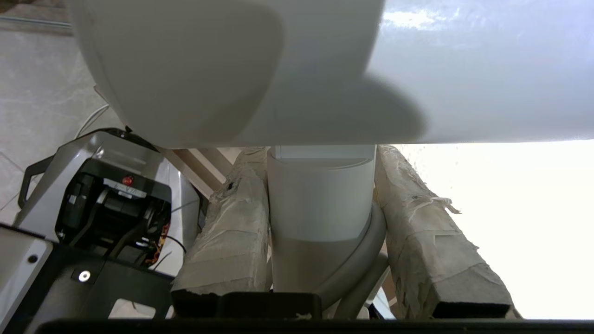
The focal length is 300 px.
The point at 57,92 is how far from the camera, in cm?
102.0 centimetres
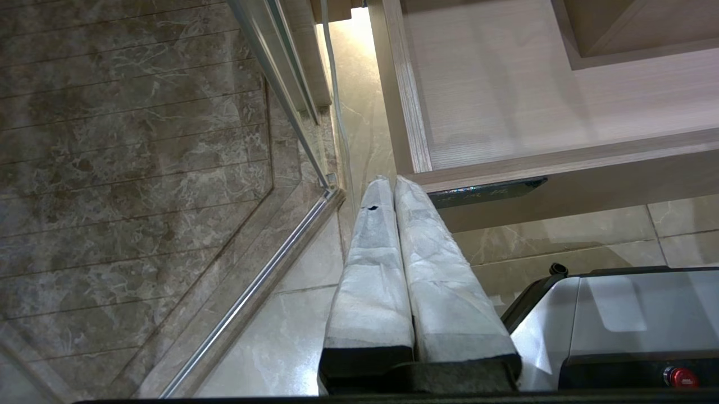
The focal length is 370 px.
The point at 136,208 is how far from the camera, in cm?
70.4 centimetres
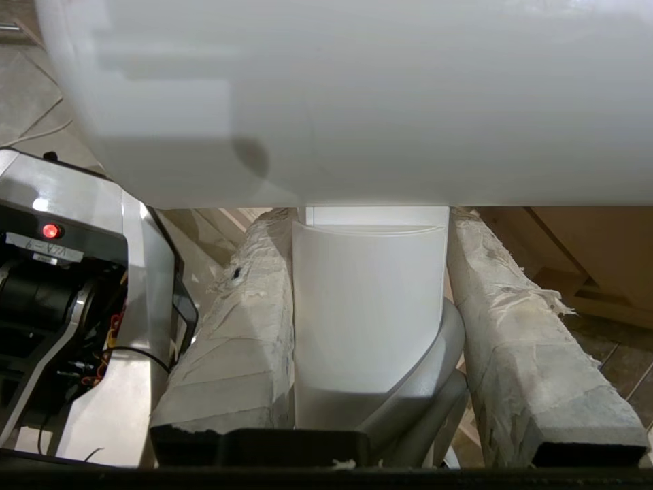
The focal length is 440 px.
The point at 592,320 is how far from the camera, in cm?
85.2 centimetres
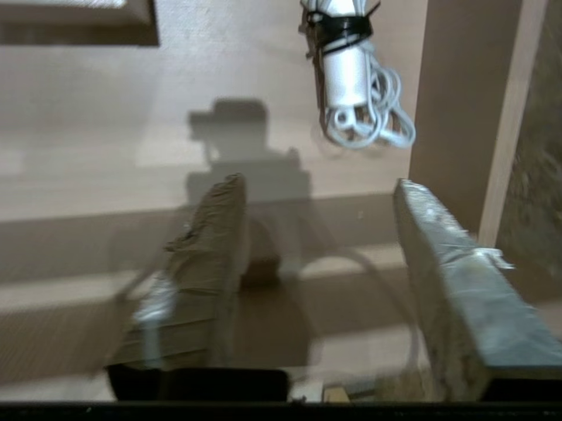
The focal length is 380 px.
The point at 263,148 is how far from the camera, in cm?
37.3 centimetres
